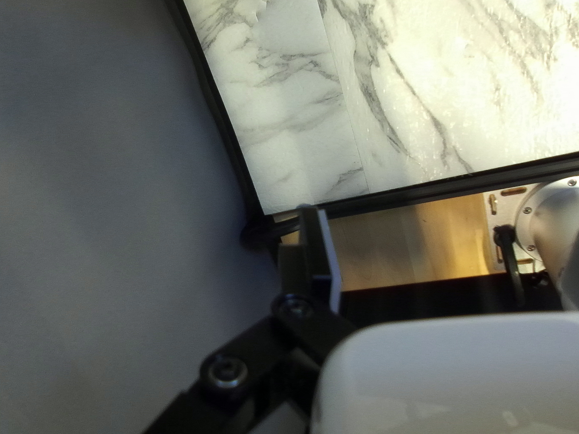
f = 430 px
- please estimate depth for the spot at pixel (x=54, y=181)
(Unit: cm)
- Around 34.2 cm.
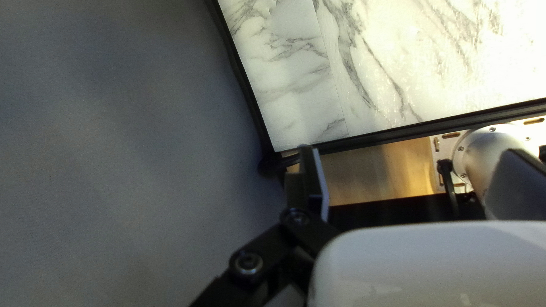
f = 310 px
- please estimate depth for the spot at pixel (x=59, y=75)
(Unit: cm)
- Around 29.2 cm.
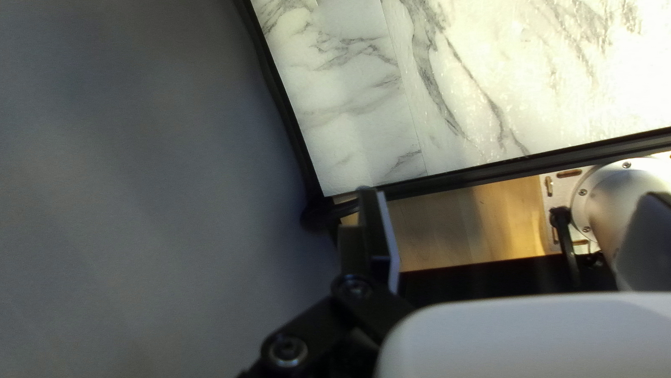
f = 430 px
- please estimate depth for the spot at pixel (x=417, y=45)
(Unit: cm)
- Around 52.3 cm.
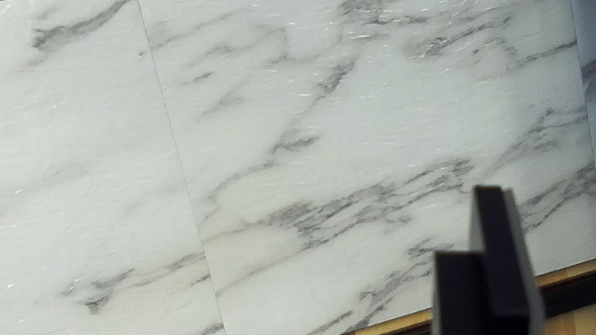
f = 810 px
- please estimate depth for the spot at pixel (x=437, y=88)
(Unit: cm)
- Around 58.3 cm.
